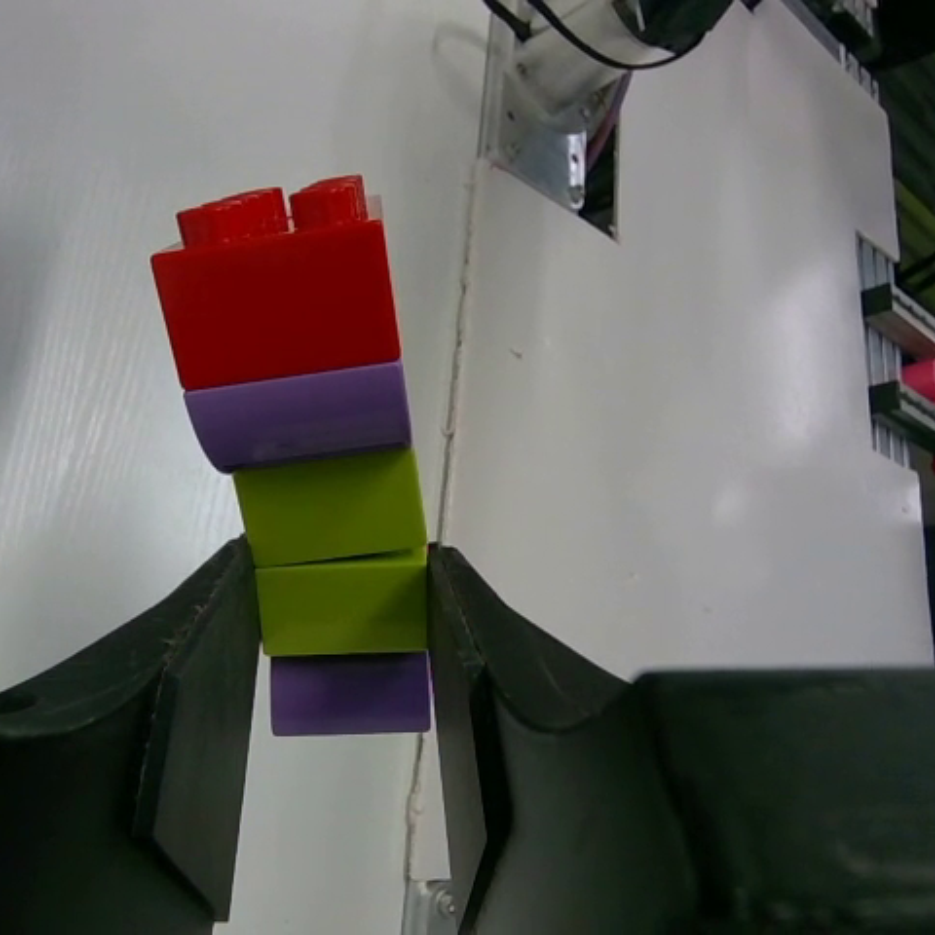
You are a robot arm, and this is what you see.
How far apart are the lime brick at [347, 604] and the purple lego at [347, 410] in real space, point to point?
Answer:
4.2cm
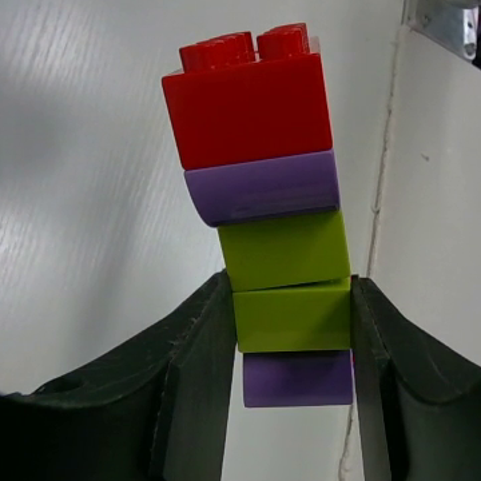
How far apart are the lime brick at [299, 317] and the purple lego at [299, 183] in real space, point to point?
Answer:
4.3cm
